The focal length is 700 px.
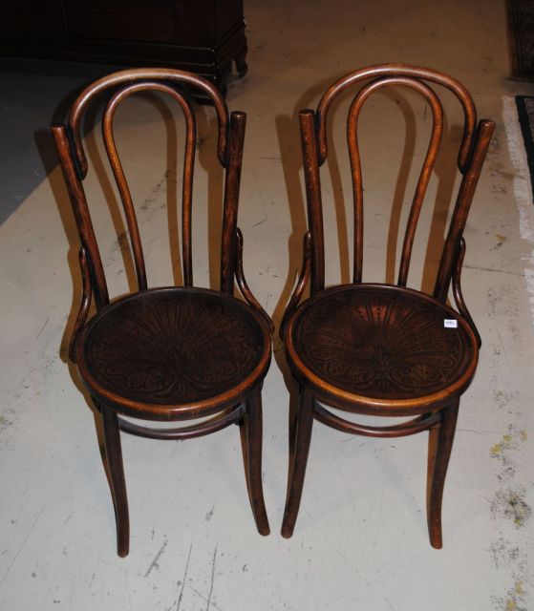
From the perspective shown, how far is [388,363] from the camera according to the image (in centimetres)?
136

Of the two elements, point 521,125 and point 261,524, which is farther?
point 521,125

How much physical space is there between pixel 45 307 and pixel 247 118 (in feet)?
5.39

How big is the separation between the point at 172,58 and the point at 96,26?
42cm

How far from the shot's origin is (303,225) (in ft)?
8.56

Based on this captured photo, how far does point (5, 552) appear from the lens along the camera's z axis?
1.49m

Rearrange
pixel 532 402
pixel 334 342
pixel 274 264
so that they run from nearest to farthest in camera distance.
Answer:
pixel 334 342
pixel 532 402
pixel 274 264

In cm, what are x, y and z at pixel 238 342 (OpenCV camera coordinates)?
(-6, 7, 140)

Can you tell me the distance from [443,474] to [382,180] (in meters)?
1.70

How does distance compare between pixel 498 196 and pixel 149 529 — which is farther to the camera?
pixel 498 196

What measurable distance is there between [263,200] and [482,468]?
143 centimetres

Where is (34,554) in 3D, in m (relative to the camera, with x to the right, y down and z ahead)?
(-0.50, 0.53, 1.49)

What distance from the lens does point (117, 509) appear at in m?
1.46

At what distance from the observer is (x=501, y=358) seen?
6.61 feet

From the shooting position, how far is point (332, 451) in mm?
1750

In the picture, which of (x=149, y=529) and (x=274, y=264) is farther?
(x=274, y=264)

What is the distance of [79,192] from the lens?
1374mm

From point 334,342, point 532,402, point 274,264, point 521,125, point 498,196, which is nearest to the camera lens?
point 334,342

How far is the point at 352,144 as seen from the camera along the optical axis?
4.86 feet

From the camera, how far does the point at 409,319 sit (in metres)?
1.47

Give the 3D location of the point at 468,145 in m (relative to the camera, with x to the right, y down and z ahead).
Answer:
(0.41, -0.32, 1.41)

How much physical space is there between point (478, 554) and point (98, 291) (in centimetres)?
100

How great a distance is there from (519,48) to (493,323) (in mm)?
2933
